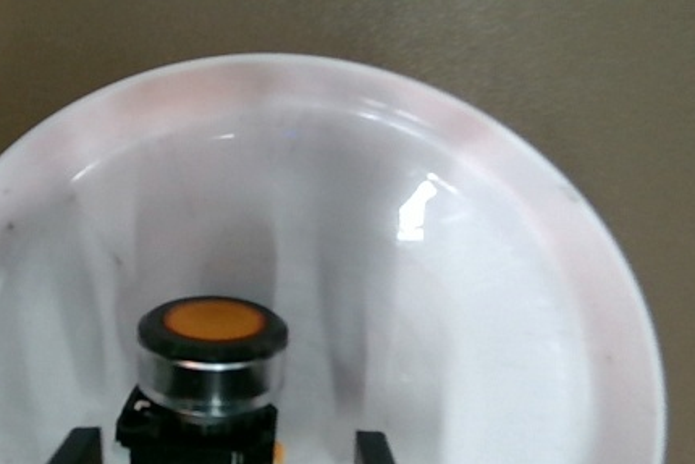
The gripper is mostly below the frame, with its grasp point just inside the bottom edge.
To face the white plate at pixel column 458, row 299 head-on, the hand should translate 57mm to the right and 44mm up.
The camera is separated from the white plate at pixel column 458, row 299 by 157mm.
